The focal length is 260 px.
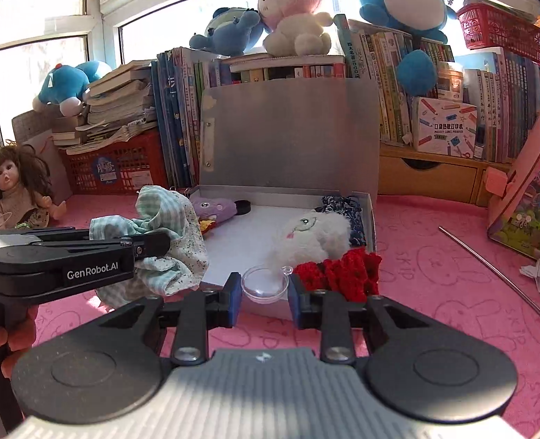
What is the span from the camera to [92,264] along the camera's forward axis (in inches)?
4.62

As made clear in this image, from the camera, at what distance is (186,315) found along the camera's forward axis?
7.6 cm

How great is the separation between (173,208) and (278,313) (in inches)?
5.17

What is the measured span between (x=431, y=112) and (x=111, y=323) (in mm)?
478

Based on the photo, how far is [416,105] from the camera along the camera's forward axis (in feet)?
1.191

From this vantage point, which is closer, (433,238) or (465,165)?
(433,238)

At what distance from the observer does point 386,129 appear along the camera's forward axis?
0.437 m

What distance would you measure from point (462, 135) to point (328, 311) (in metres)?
0.446

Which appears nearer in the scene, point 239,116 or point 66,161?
point 239,116

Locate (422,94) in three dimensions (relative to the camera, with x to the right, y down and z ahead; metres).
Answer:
(0.265, -0.215, 0.352)

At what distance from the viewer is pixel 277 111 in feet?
1.346

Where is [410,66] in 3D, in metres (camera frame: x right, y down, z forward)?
(0.235, -0.252, 0.329)

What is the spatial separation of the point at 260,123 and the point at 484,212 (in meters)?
0.442

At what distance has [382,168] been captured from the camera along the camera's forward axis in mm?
410

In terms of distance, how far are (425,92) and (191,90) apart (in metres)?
0.426

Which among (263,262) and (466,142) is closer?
(263,262)

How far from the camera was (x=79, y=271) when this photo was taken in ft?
0.356

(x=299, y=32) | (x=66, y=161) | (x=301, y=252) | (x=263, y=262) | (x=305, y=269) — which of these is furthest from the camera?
(x=66, y=161)

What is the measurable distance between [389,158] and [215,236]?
1.024ft

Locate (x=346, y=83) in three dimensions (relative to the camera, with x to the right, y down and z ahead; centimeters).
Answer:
(12.5, -21.8, 36.4)

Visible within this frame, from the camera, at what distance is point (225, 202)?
0.391 meters

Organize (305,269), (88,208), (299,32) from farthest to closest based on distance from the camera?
(88,208), (299,32), (305,269)

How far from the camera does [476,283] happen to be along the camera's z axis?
9.22 inches
